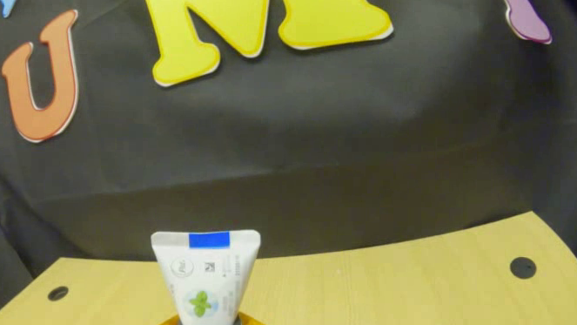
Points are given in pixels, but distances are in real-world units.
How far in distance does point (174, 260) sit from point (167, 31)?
39.8cm

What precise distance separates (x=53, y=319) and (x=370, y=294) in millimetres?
516

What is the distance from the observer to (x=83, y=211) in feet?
1.477

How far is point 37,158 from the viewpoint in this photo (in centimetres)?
42.8

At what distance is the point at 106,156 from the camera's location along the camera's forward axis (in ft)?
1.368

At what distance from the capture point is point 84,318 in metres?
0.289

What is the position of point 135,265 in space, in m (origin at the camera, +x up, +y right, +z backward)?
(-0.224, -0.288, -0.446)

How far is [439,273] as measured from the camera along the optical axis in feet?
1.135

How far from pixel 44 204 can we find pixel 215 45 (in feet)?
1.788

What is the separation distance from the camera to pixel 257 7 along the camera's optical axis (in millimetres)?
337

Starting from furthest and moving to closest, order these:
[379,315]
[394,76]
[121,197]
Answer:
[121,197]
[394,76]
[379,315]

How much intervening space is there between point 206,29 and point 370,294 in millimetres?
479

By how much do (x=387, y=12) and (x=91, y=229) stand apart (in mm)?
692

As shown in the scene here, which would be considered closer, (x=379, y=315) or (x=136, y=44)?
(x=379, y=315)

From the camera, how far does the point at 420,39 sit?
313mm

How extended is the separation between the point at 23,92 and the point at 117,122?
31.5cm

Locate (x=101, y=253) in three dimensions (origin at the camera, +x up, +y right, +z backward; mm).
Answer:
(-226, -406, -486)

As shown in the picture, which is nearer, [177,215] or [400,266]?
[400,266]

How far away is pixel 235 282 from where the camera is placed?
11.6cm

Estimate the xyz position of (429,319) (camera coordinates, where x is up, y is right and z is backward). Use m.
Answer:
(-0.205, 0.196, -0.269)

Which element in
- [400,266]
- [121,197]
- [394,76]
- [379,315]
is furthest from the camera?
[121,197]

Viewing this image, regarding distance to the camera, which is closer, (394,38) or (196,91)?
(394,38)

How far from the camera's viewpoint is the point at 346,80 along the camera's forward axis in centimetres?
35.1
